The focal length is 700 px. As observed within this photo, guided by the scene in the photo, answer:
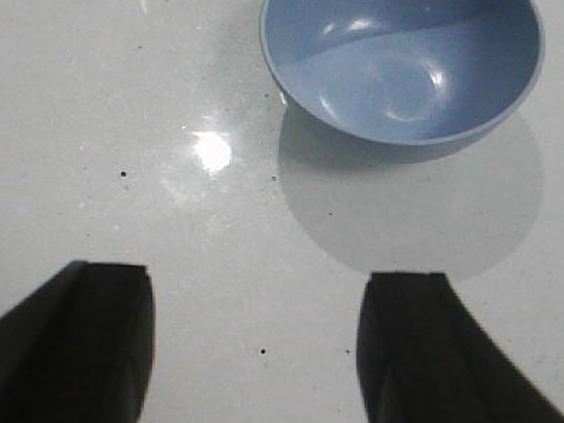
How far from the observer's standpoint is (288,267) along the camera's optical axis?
1.119 ft

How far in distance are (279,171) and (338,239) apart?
4.8 cm

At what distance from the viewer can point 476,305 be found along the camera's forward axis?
333 mm

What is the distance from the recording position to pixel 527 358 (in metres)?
0.323

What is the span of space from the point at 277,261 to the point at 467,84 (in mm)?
140

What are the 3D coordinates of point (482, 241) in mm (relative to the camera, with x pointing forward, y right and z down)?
(347, 97, 14)

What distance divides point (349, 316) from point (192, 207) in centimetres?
9.5

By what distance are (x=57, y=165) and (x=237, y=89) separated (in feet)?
0.347

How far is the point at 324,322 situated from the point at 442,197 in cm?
9.0

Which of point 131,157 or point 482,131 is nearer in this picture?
point 482,131

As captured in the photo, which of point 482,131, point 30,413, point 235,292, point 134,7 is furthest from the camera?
point 134,7

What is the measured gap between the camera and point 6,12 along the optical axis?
41.2 centimetres

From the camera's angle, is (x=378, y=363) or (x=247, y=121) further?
(x=247, y=121)

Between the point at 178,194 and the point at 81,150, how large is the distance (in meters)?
0.060

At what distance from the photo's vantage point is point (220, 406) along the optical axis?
1.029 feet

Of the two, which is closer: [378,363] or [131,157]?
[378,363]

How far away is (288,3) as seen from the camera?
14.23 inches

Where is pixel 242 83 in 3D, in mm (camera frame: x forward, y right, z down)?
(390, -22, -72)

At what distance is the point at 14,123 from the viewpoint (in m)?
0.378

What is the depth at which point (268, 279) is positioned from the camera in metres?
0.338

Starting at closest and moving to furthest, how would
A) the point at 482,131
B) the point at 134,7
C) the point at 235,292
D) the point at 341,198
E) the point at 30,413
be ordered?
the point at 30,413 → the point at 482,131 → the point at 235,292 → the point at 341,198 → the point at 134,7

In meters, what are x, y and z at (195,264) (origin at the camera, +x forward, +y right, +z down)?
(0.342, -0.042, 0.026)

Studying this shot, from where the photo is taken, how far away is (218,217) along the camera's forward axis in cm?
35.3
